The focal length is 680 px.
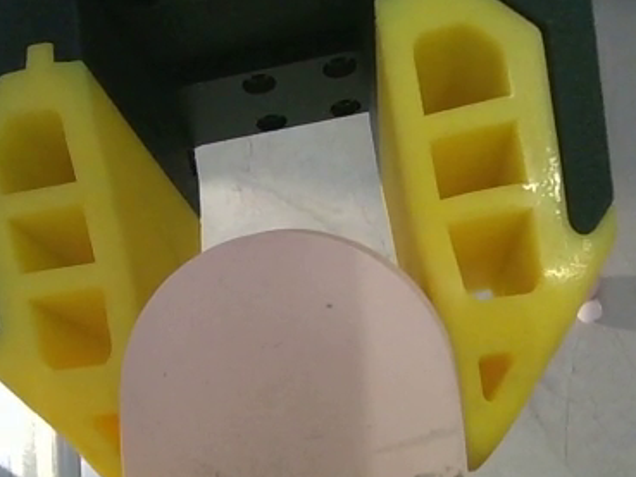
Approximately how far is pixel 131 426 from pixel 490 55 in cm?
6.2

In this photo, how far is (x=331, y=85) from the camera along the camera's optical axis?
135 millimetres

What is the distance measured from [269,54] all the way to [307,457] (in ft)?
0.261

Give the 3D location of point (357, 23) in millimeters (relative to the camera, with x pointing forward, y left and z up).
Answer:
(125, -7, 38)

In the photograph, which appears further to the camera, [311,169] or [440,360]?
[311,169]

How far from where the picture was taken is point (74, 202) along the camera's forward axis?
0.089 m

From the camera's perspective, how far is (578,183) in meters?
0.085

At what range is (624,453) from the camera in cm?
30.5

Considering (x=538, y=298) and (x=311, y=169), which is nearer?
(x=538, y=298)

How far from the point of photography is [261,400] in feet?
0.244

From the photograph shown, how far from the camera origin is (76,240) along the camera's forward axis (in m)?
0.095

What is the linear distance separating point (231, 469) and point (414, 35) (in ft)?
0.182

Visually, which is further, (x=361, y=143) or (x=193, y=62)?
(x=361, y=143)

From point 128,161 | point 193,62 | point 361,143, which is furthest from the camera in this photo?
point 361,143

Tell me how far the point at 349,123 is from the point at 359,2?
318mm

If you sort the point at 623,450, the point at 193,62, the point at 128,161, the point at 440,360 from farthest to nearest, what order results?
the point at 623,450 → the point at 193,62 → the point at 128,161 → the point at 440,360

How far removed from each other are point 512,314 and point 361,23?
62mm

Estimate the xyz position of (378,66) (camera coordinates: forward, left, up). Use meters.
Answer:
(0.090, -0.008, 0.022)

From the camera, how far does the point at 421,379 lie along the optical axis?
0.074 m

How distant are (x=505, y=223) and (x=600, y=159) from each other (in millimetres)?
13

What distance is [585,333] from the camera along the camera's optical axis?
335 millimetres

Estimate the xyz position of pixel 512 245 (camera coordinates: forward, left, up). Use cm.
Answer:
(9.1, -2.6, -0.1)

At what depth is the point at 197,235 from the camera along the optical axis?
0.131 m
